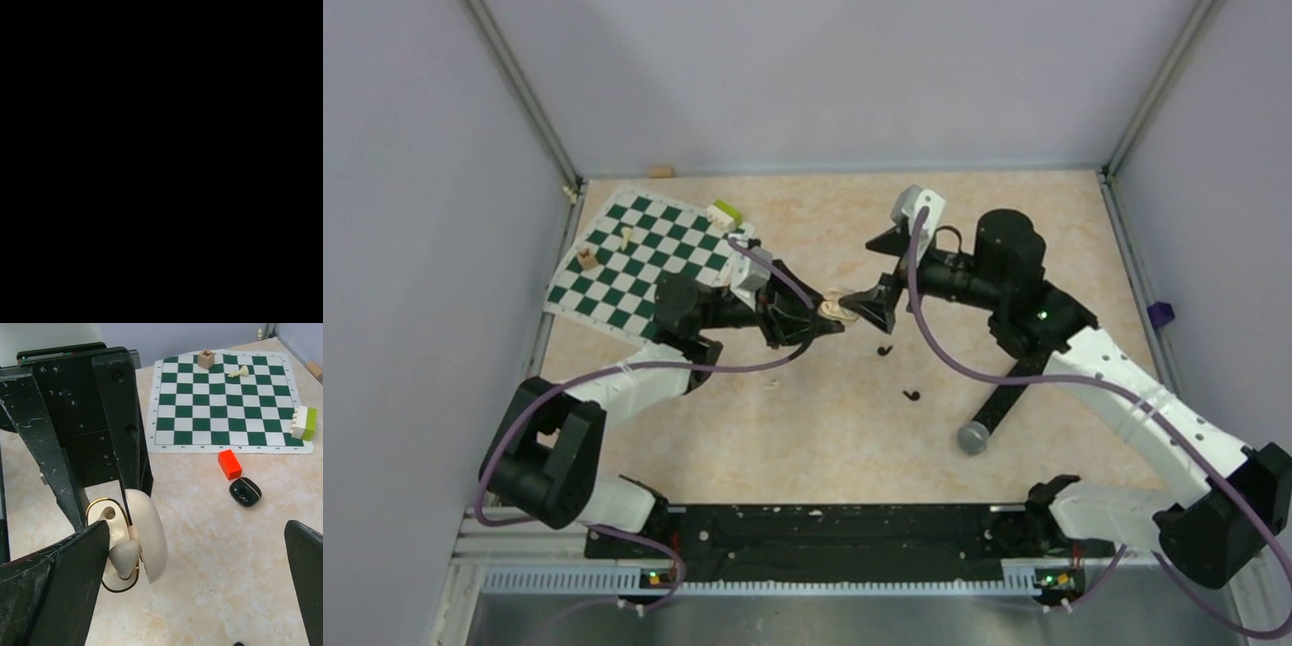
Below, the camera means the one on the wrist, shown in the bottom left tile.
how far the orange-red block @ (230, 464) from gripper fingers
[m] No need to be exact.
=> Close to 0.38 metres.
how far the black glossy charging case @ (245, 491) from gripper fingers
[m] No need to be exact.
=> Close to 0.36 metres.
